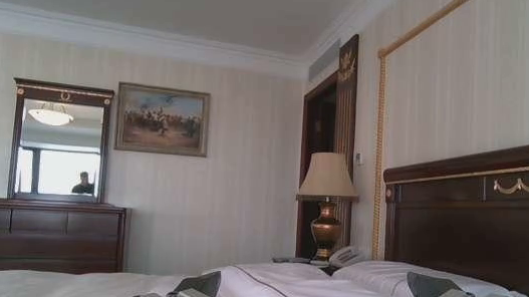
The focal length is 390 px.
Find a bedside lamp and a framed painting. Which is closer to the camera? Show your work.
Bedside lamp: pixel (326, 184), depth ~ 256.1 cm
Framed painting: pixel (159, 120), depth ~ 355.1 cm
Comparison: 256.1 < 355.1
Answer: bedside lamp
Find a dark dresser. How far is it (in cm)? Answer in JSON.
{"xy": [32, 236], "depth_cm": 280.1}
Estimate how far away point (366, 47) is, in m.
2.772
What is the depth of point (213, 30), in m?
3.476
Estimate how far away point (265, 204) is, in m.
3.849
